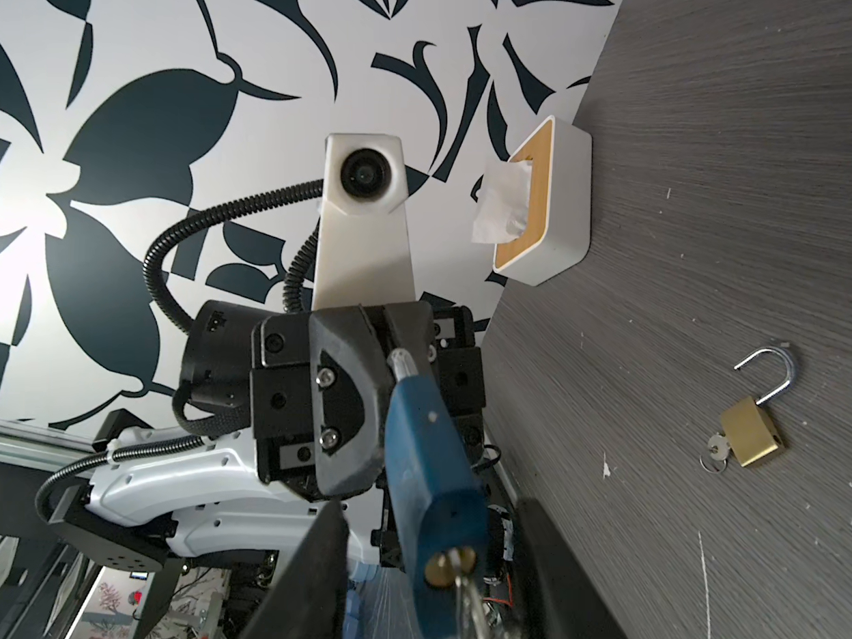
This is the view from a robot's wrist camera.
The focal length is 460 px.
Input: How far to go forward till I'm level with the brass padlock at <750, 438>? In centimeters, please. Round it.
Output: 15 cm.
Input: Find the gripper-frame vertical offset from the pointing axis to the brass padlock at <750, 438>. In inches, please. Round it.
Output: Down: 5 in.
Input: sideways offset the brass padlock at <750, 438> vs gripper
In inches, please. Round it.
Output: Right: 8 in.
